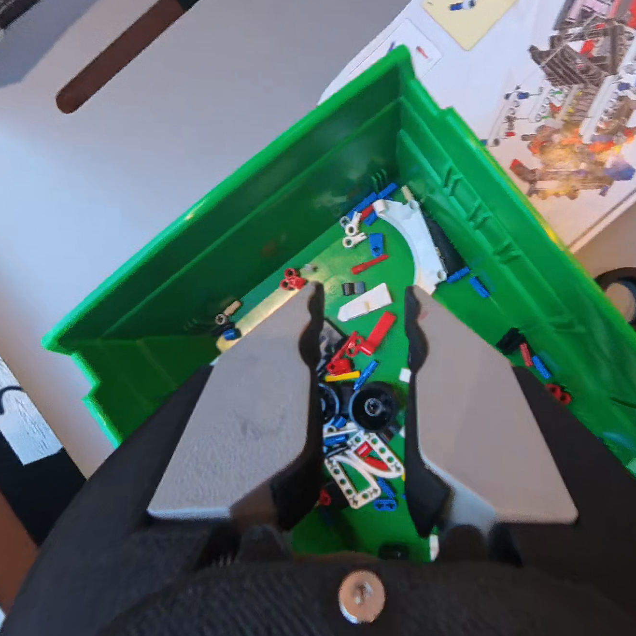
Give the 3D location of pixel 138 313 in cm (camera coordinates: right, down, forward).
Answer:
(-9.2, -0.2, 22.1)

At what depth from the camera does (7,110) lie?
12.99 inches

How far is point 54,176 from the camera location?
321mm

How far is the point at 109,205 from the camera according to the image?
31.1 cm

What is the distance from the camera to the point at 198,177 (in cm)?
29.6

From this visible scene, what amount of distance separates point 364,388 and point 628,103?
236 millimetres

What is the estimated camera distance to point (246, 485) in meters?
0.07

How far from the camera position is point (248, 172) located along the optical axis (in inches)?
7.02

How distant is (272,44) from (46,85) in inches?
6.86

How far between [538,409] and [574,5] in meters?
0.28

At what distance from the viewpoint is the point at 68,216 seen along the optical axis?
0.32 meters

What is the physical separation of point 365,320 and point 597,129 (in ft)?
0.61

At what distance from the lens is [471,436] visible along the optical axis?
0.238 ft

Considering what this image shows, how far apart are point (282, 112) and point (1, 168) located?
0.22 m

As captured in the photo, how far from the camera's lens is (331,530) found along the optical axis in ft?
0.87

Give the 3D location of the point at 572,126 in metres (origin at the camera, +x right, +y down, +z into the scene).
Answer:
(0.158, -0.118, 0.223)

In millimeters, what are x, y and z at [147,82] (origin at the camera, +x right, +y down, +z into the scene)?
(-119, -171, 305)
